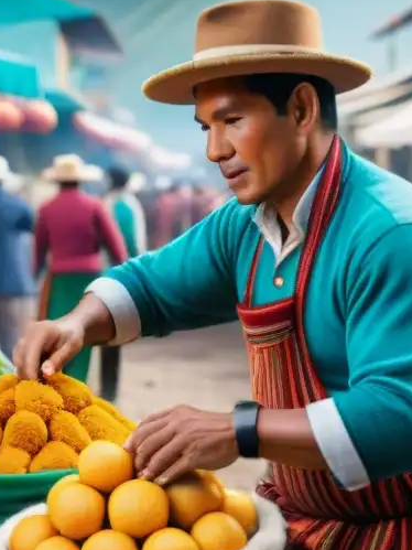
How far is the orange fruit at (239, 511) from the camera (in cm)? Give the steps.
Edges: (224, 491), (258, 525)
Real span ≈ 9.0 cm
Span in the image = √((258 − 224)² + (525 − 491)²) = 48 px
Focal length ≈ 1040 px
Depth = focal length × real span ÷ span in the image = 1040 × 9.0 ÷ 48 = 195.0 cm
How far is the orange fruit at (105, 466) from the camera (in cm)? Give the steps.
Edges: (76, 466), (133, 466)
Real span ≈ 10.3 cm
Span in the image = 133 − 76 = 57 px
Depth = focal length × real span ÷ span in the image = 1040 × 10.3 ÷ 57 = 187.9 cm
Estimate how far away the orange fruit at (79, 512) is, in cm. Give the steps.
Edges: (47, 512), (105, 512)
Real span ≈ 10.3 cm
Span in the image = 105 − 47 = 58 px
Depth = focal length × real span ÷ span in the image = 1040 × 10.3 ÷ 58 = 184.7 cm
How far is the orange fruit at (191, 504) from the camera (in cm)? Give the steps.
Edges: (170, 517), (223, 485)
Real span ≈ 11.1 cm
Span in the image = √((223 − 170)² + (517 − 485)²) = 62 px
Depth = focal length × real span ÷ span in the image = 1040 × 11.1 ÷ 62 = 186.2 cm
